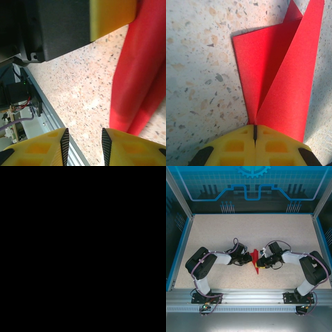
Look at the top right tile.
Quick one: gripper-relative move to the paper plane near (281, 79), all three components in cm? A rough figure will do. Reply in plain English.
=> Roughly 2cm right, 3cm up and 2cm forward.
